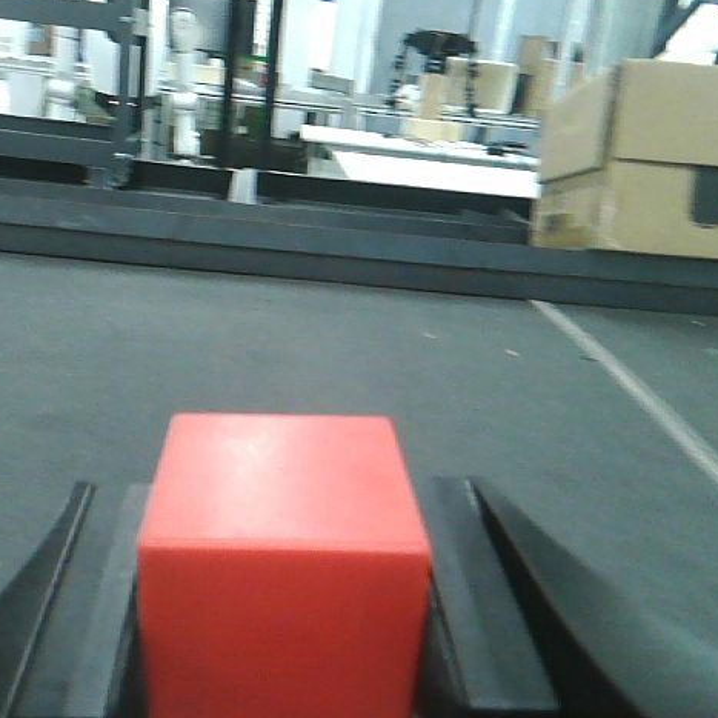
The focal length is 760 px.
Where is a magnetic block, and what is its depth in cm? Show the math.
Location: (283, 555)
Edge pixels: (139, 565), (429, 565)
Apparent span = 429 - 139 = 290 px
Actual span ≈ 3.7 cm
Distance = focal length · actual span / apparent span = 760 · 3.7 / 290 = 9.7 cm
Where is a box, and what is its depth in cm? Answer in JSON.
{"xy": [663, 157], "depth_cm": 99.0}
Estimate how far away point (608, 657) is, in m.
0.076
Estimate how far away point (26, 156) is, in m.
1.718
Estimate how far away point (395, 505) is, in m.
0.100
